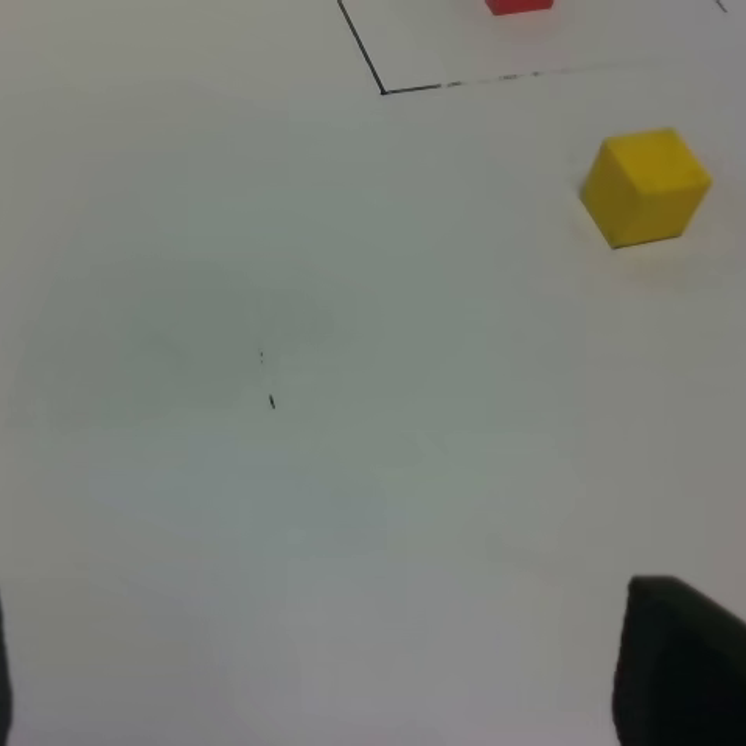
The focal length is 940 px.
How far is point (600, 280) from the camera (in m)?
0.460
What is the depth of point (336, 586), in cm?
36.2
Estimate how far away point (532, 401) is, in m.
0.417
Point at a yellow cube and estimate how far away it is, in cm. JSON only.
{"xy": [645, 187], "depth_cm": 44.3}
